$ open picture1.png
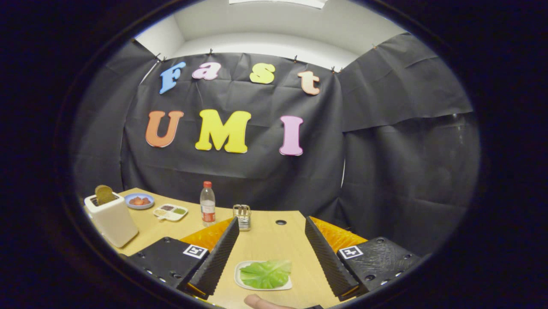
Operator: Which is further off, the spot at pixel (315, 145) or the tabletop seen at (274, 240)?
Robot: The spot at pixel (315, 145)
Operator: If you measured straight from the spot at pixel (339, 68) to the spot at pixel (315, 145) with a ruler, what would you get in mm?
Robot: 1058 millimeters
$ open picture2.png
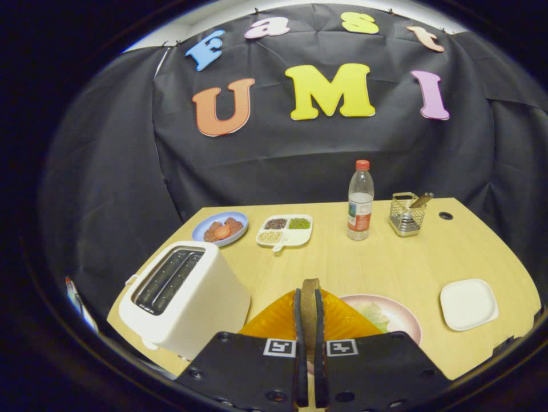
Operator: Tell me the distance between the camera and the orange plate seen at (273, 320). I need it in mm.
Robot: 90 millimeters
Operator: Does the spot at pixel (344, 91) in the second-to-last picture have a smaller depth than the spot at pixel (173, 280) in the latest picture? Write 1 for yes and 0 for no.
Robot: 0
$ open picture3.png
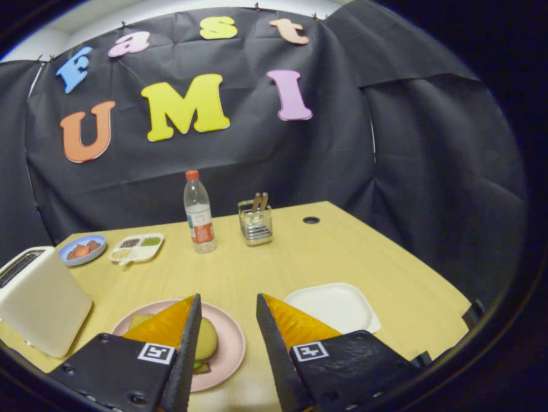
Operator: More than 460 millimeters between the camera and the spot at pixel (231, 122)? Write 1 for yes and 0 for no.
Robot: 1
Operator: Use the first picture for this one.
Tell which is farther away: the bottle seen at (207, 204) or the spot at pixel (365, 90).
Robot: The spot at pixel (365, 90)
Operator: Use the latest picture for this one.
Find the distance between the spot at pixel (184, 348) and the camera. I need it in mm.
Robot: 64 millimeters
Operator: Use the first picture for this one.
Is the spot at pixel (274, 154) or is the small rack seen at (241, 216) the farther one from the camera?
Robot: The spot at pixel (274, 154)
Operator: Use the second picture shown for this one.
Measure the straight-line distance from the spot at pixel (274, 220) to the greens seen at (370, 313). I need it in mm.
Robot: 453 millimeters
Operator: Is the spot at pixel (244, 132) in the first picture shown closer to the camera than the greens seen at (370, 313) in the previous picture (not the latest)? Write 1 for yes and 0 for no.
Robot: 0
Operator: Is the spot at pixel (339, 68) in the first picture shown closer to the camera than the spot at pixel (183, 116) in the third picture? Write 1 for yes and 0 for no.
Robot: 0
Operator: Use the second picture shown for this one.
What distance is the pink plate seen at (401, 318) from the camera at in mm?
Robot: 194 millimeters
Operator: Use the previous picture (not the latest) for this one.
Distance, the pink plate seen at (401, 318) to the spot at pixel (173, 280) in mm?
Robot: 372 millimeters
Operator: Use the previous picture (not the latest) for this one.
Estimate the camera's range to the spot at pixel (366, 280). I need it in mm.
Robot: 323 millimeters
